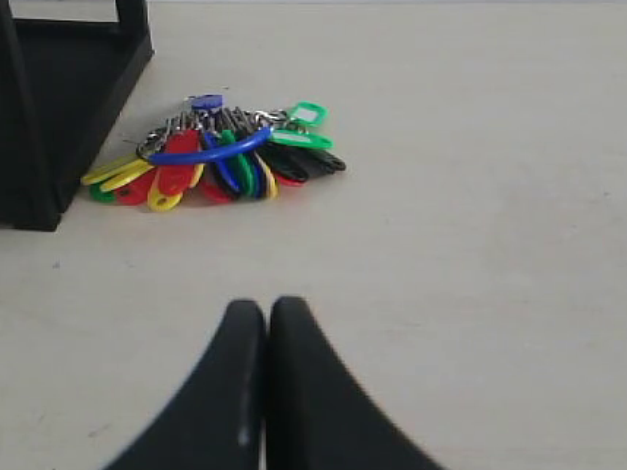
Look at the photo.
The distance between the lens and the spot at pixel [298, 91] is 54 centimetres.
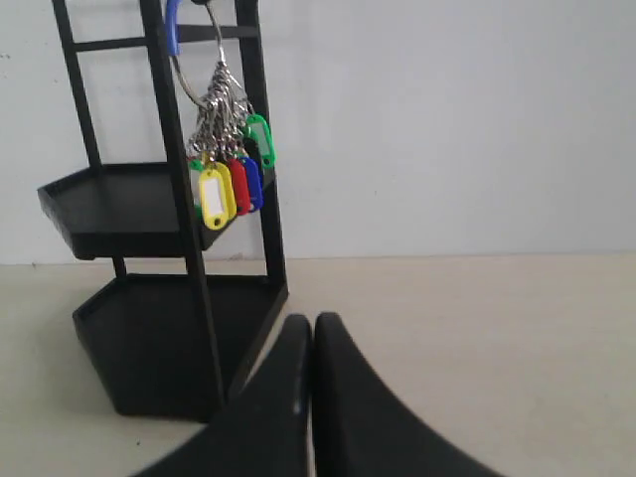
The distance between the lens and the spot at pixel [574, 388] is 43 centimetres.
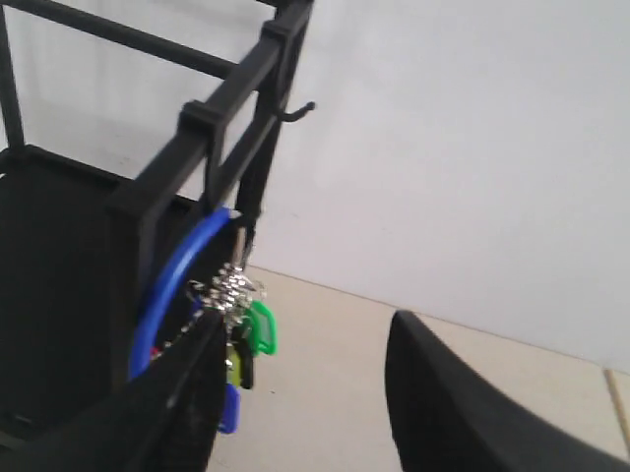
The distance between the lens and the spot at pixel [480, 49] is 42 centimetres.
